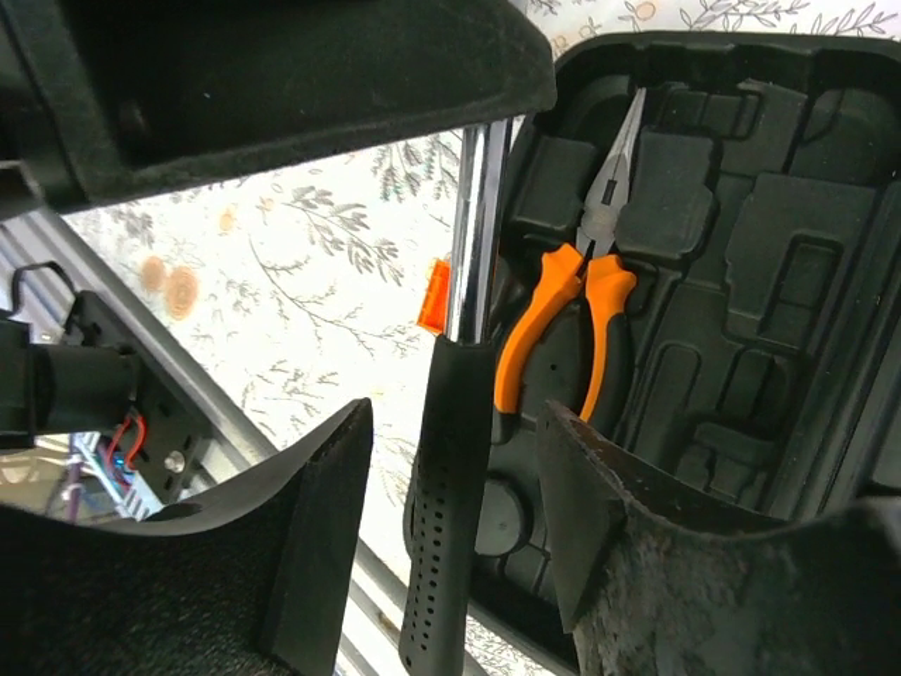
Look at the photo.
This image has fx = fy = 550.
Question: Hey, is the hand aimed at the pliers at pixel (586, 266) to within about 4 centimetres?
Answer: no

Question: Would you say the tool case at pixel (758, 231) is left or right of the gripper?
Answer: Right.

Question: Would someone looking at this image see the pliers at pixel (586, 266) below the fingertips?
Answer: No.

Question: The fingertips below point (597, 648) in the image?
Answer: No.

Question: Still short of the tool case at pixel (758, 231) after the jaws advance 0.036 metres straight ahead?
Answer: yes

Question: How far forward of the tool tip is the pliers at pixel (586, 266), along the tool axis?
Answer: The pliers at pixel (586, 266): 9.5 centimetres.

